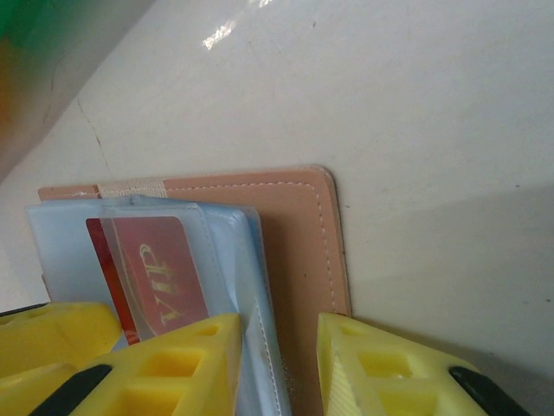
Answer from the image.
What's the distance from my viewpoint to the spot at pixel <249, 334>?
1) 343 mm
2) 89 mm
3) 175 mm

2) 89 mm

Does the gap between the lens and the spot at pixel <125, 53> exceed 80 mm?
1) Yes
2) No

1) Yes

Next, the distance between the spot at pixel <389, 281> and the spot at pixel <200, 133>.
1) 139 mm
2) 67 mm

2) 67 mm

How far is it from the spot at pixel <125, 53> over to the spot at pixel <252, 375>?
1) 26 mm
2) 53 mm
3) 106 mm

3) 106 mm

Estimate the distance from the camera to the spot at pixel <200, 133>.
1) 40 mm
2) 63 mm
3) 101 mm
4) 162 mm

3) 101 mm

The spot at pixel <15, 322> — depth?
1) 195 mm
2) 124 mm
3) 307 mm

2) 124 mm

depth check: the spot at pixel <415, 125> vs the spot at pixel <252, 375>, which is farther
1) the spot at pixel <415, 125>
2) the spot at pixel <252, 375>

2) the spot at pixel <252, 375>

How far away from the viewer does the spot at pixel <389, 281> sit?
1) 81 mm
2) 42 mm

1) 81 mm

